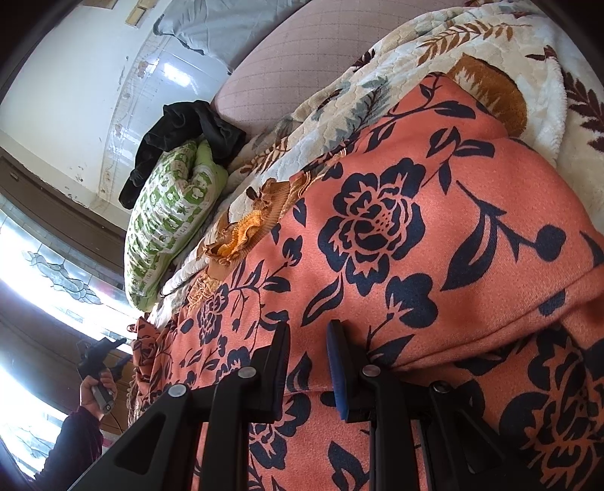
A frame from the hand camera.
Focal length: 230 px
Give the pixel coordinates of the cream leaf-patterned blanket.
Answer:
x=377, y=76
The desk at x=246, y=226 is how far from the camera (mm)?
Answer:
desk not visible
